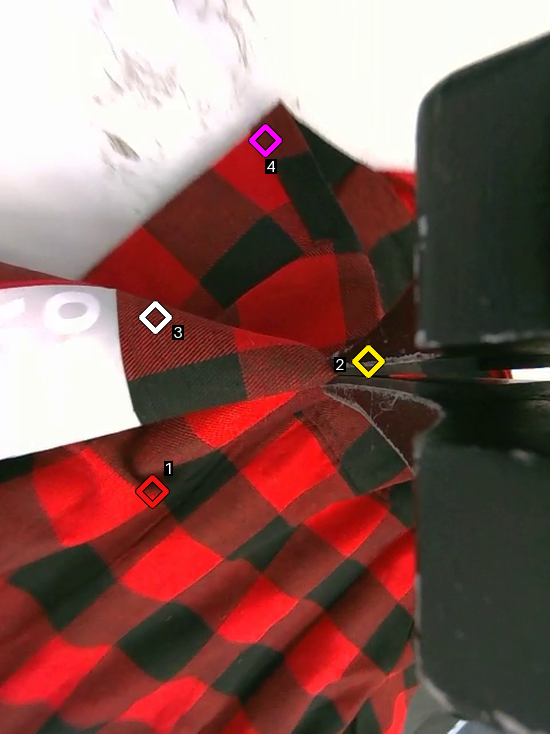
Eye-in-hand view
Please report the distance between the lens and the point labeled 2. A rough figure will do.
It's 105 millimeters away.

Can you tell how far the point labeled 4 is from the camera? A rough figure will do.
Around 202 millimeters.

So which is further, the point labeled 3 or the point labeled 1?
That would be the point labeled 1.

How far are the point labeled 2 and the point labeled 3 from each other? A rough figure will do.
I'd say 71 millimeters.

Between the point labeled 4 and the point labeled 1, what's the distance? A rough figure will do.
Close to 167 millimeters.

